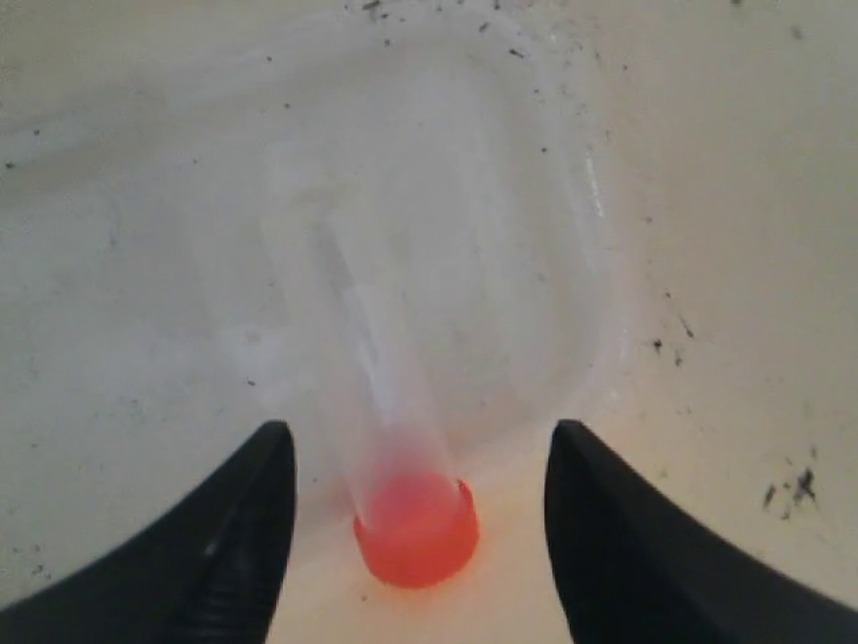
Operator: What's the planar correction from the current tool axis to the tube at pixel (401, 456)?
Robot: left by 0.006 m / down by 0.040 m
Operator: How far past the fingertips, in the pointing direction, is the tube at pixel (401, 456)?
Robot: 0.064 m
